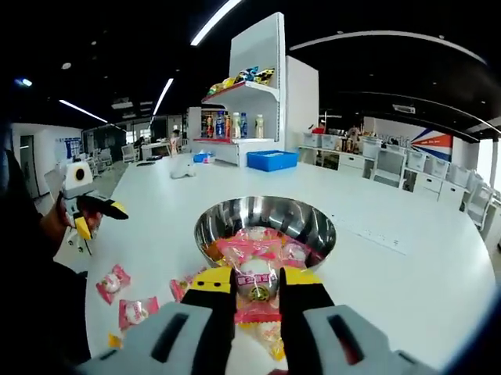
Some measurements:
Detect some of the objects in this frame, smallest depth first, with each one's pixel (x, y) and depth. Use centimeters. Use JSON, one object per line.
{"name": "snack bag", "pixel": [178, 288], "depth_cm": 18.6}
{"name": "shiny metal bowl", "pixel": [303, 222], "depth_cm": 27.2}
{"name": "blue plastic basket", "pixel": [267, 161], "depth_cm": 87.0}
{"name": "snack bag", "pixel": [247, 74], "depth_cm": 89.8}
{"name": "snack bag", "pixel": [264, 76], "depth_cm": 97.7}
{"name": "white display shelf", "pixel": [243, 91], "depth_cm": 98.8}
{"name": "white storage bin", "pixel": [371, 145], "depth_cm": 171.7}
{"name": "white drawer cabinet", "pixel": [356, 162], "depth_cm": 195.1}
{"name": "white drawer cabinet", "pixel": [342, 168], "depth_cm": 214.0}
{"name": "white storage bin", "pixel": [328, 141], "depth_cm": 234.7}
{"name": "white storage bin", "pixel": [311, 140], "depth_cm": 263.8}

